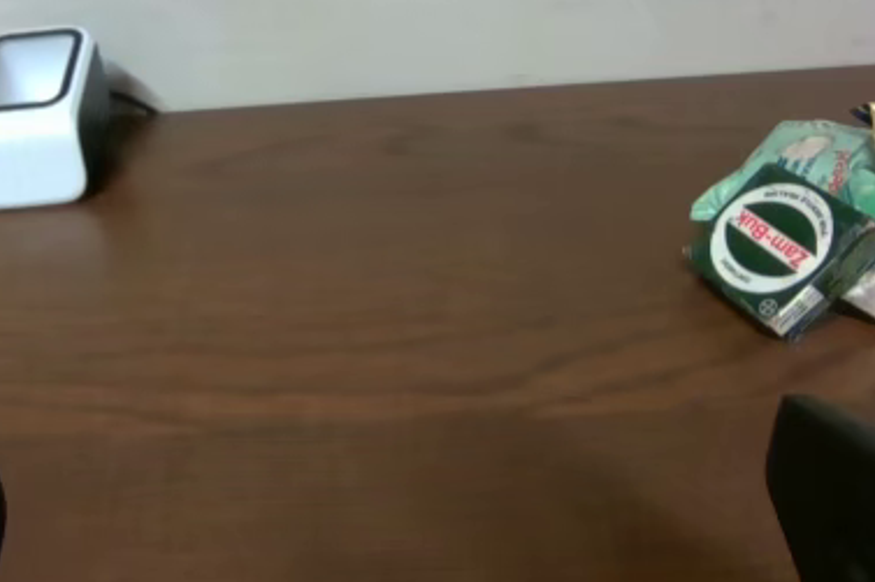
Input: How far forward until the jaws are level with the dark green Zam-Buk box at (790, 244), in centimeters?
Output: 23.0 centimeters
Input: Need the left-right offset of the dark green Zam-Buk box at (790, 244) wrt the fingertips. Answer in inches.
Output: right: 7.5 inches
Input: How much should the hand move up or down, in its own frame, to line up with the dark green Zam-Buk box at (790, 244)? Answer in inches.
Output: down: 3.3 inches
